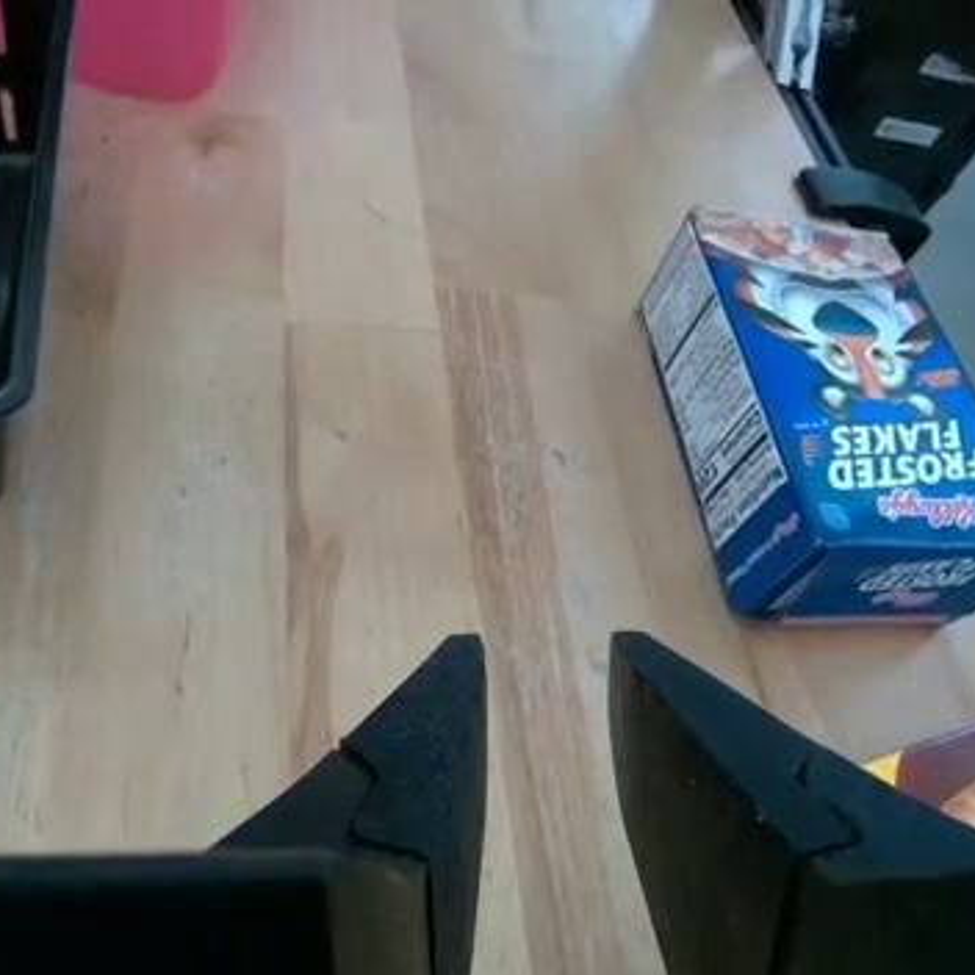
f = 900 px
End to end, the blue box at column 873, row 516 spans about 5 inches.
